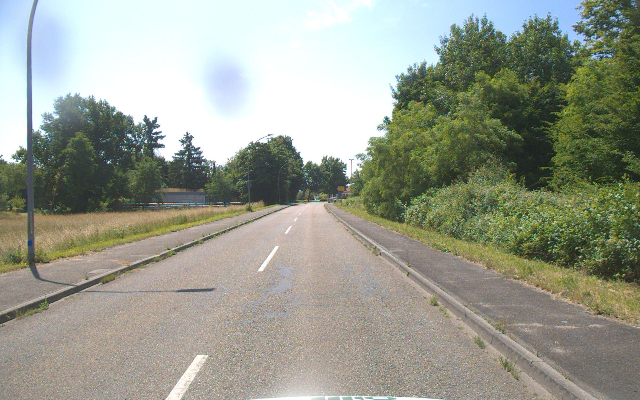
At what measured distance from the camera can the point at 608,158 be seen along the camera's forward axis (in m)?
23.4

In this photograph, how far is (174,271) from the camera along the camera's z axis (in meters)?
11.7

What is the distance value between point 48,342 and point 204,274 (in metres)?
5.06

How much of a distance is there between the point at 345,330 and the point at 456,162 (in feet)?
87.3

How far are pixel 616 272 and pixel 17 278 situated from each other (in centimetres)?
1175

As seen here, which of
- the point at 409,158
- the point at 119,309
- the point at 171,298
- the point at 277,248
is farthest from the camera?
the point at 409,158

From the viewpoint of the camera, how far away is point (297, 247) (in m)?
16.8

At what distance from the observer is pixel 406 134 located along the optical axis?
37070 mm

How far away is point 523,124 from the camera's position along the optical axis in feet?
126

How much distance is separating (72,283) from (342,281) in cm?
491

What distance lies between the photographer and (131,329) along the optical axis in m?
6.31

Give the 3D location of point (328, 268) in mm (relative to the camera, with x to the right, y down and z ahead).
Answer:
(74, 1498, 11739)

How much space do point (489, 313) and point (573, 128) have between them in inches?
998

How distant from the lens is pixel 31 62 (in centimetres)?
1250

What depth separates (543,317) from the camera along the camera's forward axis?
6.38 meters

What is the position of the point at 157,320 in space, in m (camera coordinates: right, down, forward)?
(-2.13, 1.50, 6.85)

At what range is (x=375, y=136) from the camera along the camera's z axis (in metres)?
37.4

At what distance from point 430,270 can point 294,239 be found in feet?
31.5

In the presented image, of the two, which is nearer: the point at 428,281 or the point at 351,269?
the point at 428,281

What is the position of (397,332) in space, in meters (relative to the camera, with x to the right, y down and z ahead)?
(0.83, 1.48, 6.16)

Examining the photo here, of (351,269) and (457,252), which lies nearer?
(351,269)

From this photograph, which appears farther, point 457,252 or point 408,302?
point 457,252

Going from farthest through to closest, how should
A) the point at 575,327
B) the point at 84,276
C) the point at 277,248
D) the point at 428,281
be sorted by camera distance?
the point at 277,248 → the point at 84,276 → the point at 428,281 → the point at 575,327
